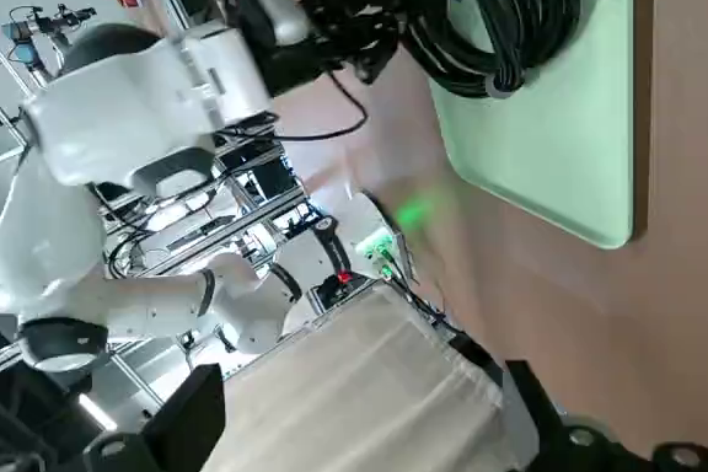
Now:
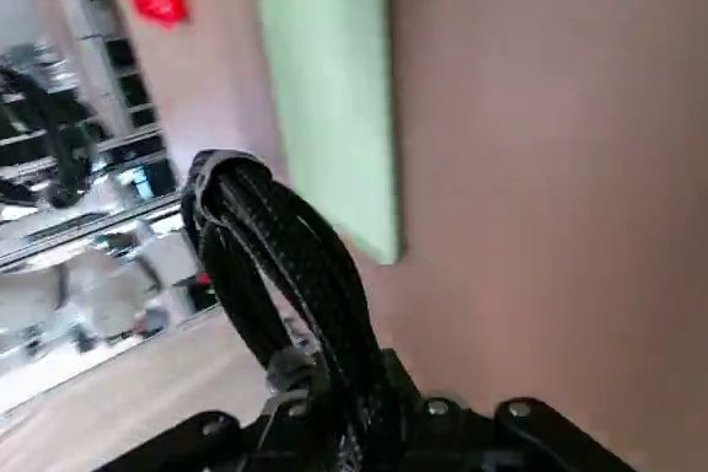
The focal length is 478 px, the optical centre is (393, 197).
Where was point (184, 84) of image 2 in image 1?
hidden
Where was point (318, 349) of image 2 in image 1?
on the gripper
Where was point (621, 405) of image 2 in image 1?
out of view
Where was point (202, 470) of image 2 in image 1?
on the gripper
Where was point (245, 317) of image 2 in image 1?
moved
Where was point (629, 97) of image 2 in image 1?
out of view
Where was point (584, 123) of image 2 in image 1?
out of view
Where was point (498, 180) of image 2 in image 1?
out of view
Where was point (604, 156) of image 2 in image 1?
out of view
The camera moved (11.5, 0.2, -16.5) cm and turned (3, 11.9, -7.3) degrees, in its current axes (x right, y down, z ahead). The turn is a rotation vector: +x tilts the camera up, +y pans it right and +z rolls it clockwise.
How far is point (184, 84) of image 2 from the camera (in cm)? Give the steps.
Same point in image 1: hidden, so can't triangulate
Depth by eye ≈ 111.0 cm
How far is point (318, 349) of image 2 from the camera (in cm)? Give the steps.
Same point in image 1: it moves with the camera, so can't triangulate
Depth by eye ≈ 12.9 cm
